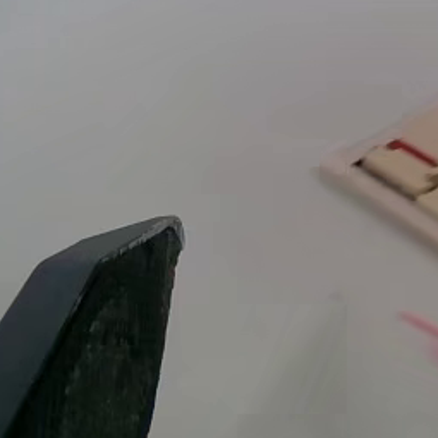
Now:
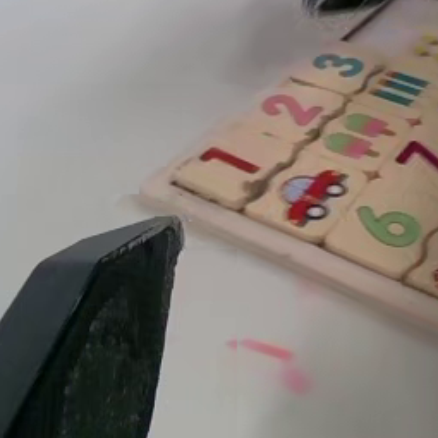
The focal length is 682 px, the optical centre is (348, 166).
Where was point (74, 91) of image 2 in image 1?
[273, 71]
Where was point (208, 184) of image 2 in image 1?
[390, 170]
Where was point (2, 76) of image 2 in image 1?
[213, 48]
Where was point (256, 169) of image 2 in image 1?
[436, 164]
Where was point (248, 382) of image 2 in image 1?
[404, 350]
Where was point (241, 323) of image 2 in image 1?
[402, 299]
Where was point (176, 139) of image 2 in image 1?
[358, 128]
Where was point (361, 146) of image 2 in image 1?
out of view
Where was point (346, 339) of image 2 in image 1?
out of view
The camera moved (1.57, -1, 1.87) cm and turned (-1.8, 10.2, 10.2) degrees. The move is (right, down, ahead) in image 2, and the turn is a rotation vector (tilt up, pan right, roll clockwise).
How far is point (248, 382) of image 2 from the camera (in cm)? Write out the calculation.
In image 1: (404, 350)
Lens distortion: small
Corrected for the turn = (404, 350) rotated by (1.8, -10.2, -10.2) degrees = (312, 325)
Parallax in x = 312 - 248 = 64 px
Pixels from centre = 312 - 348 = -36 px
Depth = (focal length * move right - pixels from centre * move ahead) / parallax = (682 * 1.57 - (-36) * 1.87) / 64 = (1070.74 - (-67.32)) / 64 = 1138.06 / 64 = 17.8 cm
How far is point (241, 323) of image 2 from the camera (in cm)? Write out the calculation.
In image 1: (402, 299)
Lens distortion: small
Corrected for the turn = (402, 299) rotated by (1.8, -10.2, -10.2) degrees = (302, 276)
Parallax in x = 302 - 241 = 61 px
Pixels from centre = 302 - 348 = -46 px
Depth = (focal length * move right - pixels from centre * move ahead) / parallax = (682 * 1.57 - (-46) * 1.87) / 61 = (1070.74 - (-86.02)) / 61 = 1156.76 / 61 = 19.0 cm
